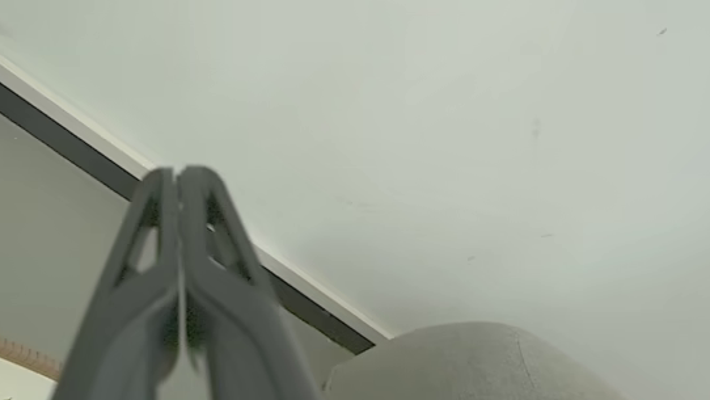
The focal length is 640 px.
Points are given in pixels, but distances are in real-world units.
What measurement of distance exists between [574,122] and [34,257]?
2.102 feet

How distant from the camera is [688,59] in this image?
800mm

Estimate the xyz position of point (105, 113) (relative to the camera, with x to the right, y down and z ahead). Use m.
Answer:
(-0.298, -0.104, 0.736)

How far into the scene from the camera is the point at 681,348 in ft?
3.80

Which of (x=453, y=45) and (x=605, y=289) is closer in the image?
(x=453, y=45)

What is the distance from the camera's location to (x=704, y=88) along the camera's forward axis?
0.83 metres

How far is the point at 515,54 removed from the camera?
76.4 centimetres

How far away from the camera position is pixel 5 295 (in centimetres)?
59.6

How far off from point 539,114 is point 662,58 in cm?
13.4

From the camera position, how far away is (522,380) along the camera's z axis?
0.68 meters

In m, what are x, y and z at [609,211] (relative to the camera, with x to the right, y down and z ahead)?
(0.316, 0.011, 0.945)

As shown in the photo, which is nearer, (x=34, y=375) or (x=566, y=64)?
(x=34, y=375)

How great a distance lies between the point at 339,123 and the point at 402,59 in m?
0.11

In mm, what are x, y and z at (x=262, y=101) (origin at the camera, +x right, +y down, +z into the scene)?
(-106, -117, 759)

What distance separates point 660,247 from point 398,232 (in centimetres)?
34.5

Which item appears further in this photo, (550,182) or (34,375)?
(550,182)

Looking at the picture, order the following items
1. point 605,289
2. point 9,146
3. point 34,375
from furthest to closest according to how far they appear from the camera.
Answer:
point 605,289, point 9,146, point 34,375

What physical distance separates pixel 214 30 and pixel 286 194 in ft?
0.85

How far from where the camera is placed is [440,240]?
950mm

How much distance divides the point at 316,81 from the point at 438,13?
148 mm

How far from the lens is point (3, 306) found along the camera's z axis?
587mm

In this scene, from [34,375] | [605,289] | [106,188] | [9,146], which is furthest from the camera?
[605,289]

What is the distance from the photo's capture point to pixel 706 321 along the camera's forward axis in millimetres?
1116
